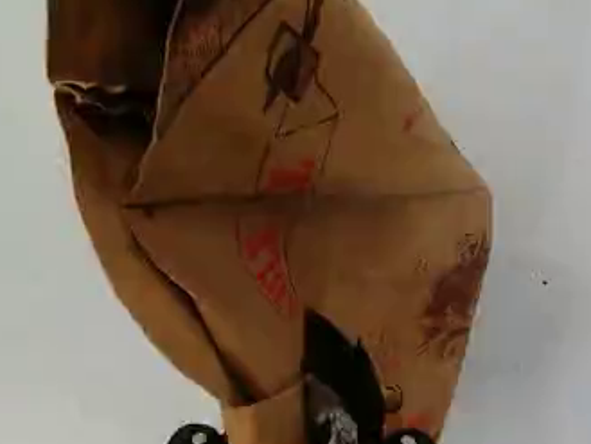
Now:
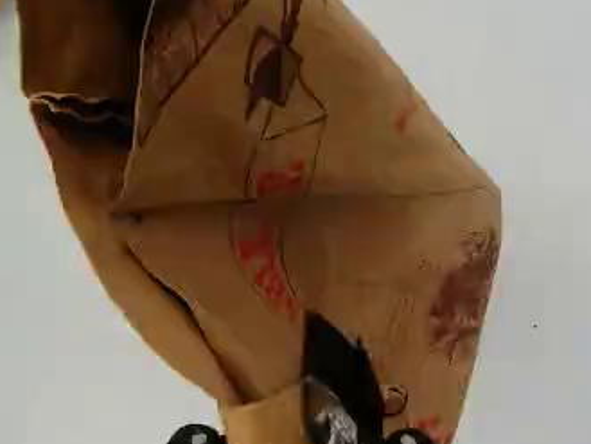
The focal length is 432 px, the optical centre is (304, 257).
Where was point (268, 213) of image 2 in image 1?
moved
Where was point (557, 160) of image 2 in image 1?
[575, 35]
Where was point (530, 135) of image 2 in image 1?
out of view
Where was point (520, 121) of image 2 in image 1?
out of view
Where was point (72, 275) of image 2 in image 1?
out of view
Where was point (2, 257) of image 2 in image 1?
out of view
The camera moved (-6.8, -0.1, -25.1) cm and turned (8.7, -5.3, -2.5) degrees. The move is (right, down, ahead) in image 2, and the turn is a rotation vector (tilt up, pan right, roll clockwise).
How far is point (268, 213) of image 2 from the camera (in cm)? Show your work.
In image 1: it moved, so can't triangulate
Depth by eye ≈ 15.8 cm
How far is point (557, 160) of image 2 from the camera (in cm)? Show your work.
In image 1: (575, 35)
Lens distortion: small
Without the rotation = (575, 35) rotated by (-8.7, 5.3, 2.5) degrees = (623, 114)
Disparity in x = 623 − 557 = 66 px
Pixels from centre = 623 − 304 = 319 px
Depth = (focal length × move right − pixels from centre × move ahead) ÷ disparity = (432 × (-6.8) − 319 × (-25.1)) ÷ 66 = (-2937.6 − (-8006.9)) ÷ 66 = 5069.3 ÷ 66 = 76.8 cm
